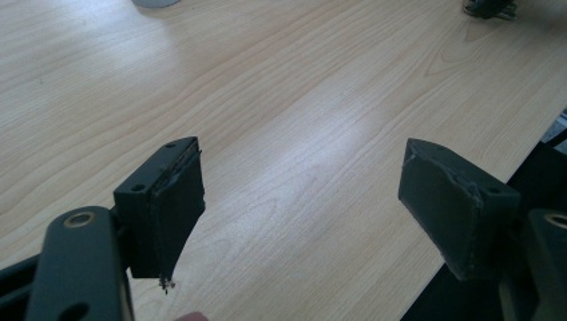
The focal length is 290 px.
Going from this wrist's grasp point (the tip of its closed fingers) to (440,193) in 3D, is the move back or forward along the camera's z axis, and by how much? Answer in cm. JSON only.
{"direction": "back", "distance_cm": 2.3}

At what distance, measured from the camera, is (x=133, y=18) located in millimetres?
283

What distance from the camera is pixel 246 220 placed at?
188 millimetres

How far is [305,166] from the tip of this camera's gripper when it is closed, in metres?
0.102

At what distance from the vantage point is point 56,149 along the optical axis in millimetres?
208

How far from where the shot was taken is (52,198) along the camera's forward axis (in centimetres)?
19.0

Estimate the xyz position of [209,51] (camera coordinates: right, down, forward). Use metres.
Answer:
(-0.068, -0.100, 0.264)

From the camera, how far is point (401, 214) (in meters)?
0.194

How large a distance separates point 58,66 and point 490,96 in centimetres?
37.4

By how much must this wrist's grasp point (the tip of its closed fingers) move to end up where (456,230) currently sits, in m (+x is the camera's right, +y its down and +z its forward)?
(0.042, 0.024, -0.029)

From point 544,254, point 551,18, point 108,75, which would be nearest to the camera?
point 544,254

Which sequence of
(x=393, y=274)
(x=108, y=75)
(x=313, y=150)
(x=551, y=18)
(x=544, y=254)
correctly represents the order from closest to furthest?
(x=544, y=254)
(x=393, y=274)
(x=313, y=150)
(x=108, y=75)
(x=551, y=18)

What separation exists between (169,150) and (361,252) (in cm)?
13.6

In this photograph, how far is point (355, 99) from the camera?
242 mm

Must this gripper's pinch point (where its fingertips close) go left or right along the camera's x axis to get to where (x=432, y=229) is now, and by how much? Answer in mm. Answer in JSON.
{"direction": "right", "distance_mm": 41}

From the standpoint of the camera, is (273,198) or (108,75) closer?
(273,198)

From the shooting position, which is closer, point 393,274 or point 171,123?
point 393,274

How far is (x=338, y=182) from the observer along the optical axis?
20.4 centimetres

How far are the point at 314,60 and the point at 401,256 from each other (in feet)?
0.582

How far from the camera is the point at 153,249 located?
0.074 m

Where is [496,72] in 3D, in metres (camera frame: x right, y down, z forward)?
(0.196, -0.081, 0.265)

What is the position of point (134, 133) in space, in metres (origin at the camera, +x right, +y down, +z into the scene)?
(-0.112, -0.021, 0.218)

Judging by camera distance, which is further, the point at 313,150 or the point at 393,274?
the point at 313,150

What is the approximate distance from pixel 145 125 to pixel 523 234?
0.228m

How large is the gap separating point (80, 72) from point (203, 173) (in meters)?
0.150

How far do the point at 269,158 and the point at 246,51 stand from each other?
0.115 meters

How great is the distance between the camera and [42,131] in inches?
8.46
